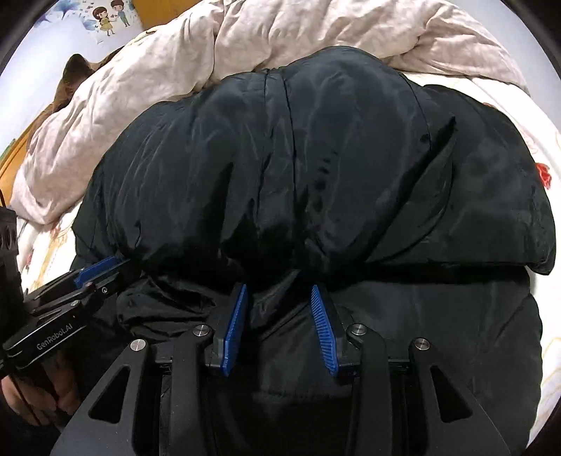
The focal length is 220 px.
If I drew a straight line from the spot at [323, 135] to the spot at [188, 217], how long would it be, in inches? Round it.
3 in
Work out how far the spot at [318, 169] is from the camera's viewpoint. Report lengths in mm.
103 mm
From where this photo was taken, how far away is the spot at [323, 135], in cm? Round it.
10 cm
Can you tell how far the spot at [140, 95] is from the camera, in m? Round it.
0.30 m
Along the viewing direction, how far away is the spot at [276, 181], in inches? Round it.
4 in
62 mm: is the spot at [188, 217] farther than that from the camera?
yes
